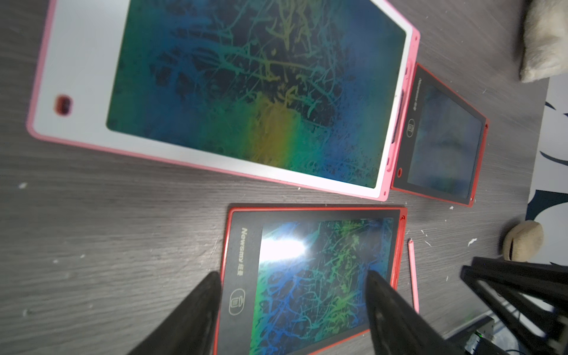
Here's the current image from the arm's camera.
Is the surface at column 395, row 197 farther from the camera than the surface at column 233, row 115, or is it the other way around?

The surface at column 395, row 197.

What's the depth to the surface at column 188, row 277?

Approximately 14.2 centimeters.

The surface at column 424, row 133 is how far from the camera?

Approximately 25.6 centimeters.

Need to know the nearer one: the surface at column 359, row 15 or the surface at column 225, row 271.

The surface at column 225, row 271.

